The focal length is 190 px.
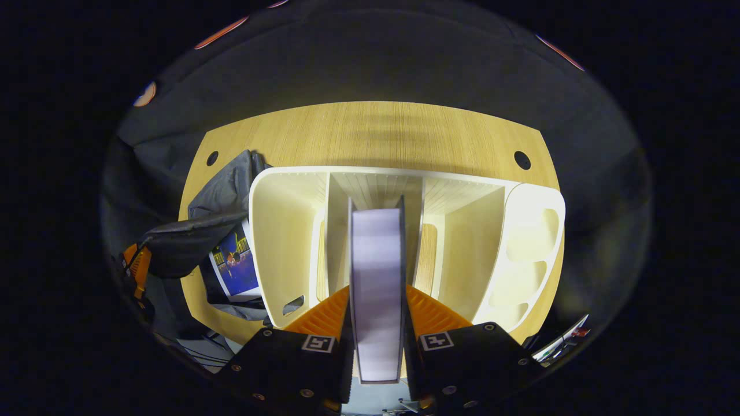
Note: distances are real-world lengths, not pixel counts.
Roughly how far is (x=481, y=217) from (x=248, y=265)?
38.4 cm

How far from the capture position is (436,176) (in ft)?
0.487

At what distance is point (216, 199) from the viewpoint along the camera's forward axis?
0.974ft

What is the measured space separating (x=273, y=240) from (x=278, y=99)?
43.3cm

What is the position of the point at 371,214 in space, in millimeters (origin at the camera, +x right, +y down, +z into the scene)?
(0, 1, 123)

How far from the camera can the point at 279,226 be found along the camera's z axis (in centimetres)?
22.0

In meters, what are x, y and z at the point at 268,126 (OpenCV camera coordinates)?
(-0.285, -0.273, 0.403)

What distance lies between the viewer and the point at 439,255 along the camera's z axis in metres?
0.301

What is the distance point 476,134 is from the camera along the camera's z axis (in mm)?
356

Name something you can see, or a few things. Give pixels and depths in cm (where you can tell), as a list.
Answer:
- table [376,133]: 36.8 cm
- schoolbag [191,242]
- bookshelf [286,231]: 23.8 cm
- blue book [234,268]: 27.6 cm

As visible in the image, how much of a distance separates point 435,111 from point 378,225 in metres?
0.422

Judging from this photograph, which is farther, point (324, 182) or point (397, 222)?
point (324, 182)

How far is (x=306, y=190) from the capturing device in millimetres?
211

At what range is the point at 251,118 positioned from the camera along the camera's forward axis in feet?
1.375

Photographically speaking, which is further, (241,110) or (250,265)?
(241,110)

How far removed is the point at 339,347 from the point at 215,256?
387mm

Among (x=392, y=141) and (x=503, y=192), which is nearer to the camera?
(x=503, y=192)

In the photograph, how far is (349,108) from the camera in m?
0.394
